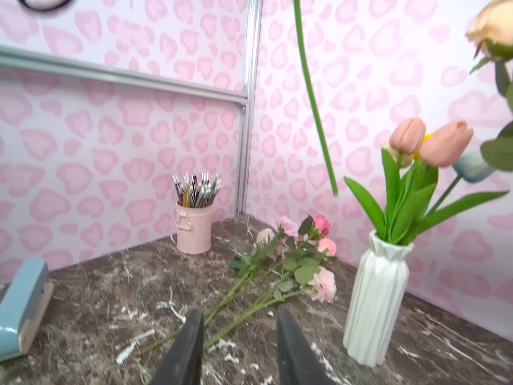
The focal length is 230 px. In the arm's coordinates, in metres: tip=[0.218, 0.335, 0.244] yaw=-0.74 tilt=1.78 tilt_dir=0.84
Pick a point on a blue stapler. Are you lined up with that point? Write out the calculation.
Blue stapler: pixel (12, 328)
Where the gripper would land, going straight down: below the image
Error right in the image: about -0.292 m
Error up in the image: about 0.167 m
Image right, in the arm's axes = (cos(yaw), sin(yaw)) = (cos(-0.74), sin(-0.74)) = (0.738, -0.674)
Image up, in the arm's axes = (-sin(yaw), cos(yaw)) = (0.674, 0.738)
Move = error right * image right + error up * image up = -0.292 * (0.738, -0.674) + 0.167 * (0.674, 0.738) = (-0.103, 0.320) m
Target = tip + move = (0.218, 0.335) + (-0.103, 0.320) = (0.115, 0.655) m
Length of the move = sqrt((-0.103)^2 + 0.320^2) = 0.336 m
Lined up (within 0.02 m)? 0.336 >= 0.02, so no
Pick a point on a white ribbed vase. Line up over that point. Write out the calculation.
White ribbed vase: pixel (383, 271)
Where the gripper would land, going straight down: below the image
Error right in the image: about 0.194 m
Error up in the image: about 0.192 m
Image right, in the arm's axes = (cos(yaw), sin(yaw)) = (cos(-0.74), sin(-0.74)) = (0.738, -0.674)
Image up, in the arm's axes = (-sin(yaw), cos(yaw)) = (0.674, 0.738)
Move = error right * image right + error up * image up = 0.194 * (0.738, -0.674) + 0.192 * (0.674, 0.738) = (0.273, 0.011) m
Target = tip + move = (0.218, 0.335) + (0.273, 0.011) = (0.491, 0.346) m
Length of the move = sqrt(0.273^2 + 0.011^2) = 0.273 m
Lined up before the move (within 0.02 m)? 0.273 >= 0.02, so no
